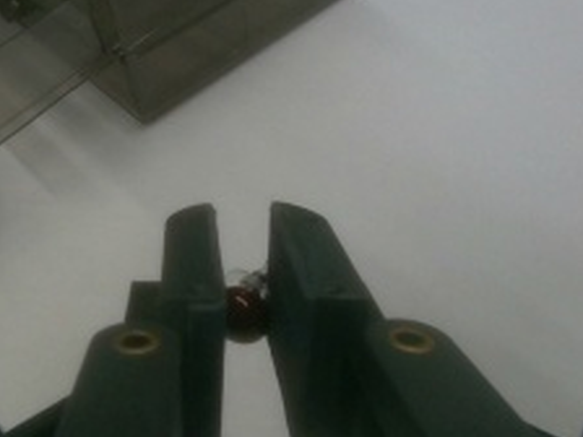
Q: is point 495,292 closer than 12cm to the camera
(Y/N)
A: N
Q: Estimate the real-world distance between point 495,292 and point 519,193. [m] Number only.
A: 0.042
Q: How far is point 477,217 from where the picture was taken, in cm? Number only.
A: 20.8
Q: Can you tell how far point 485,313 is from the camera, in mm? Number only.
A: 187
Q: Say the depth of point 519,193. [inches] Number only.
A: 8.4
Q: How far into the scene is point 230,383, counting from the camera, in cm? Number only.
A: 17.1
